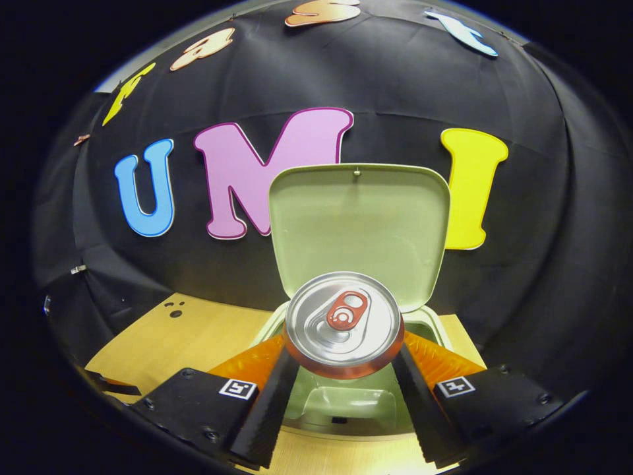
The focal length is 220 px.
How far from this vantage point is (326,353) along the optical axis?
73 millimetres

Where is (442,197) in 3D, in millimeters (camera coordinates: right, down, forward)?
(125, -47, 183)

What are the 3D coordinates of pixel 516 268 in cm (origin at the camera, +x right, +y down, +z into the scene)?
(54.0, 9.2, 37.7)

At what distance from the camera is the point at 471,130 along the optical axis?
11.07 inches

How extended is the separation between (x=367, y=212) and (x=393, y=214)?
0.027 m

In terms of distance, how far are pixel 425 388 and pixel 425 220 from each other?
0.184 m

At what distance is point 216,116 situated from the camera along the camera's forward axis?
0.362 m

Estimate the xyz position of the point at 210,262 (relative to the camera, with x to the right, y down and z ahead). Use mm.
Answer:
(-310, 77, 554)

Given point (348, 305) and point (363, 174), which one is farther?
point (363, 174)

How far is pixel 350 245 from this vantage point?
0.757 feet

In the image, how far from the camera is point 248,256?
0.509m

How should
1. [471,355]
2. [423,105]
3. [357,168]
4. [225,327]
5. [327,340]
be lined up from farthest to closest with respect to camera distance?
1. [225,327]
2. [471,355]
3. [423,105]
4. [357,168]
5. [327,340]

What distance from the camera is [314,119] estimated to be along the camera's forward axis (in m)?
0.342

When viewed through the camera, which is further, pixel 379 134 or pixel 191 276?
pixel 191 276

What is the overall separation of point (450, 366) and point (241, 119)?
510mm

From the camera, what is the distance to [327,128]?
34.7cm

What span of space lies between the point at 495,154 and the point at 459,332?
1.740 ft

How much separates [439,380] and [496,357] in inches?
32.43

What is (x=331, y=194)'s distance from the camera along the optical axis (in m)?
0.211

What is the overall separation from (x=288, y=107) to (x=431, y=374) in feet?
1.525

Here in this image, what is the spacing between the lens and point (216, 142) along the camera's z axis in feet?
1.268

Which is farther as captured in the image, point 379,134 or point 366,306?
point 379,134

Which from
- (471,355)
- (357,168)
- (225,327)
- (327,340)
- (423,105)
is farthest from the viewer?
(225,327)
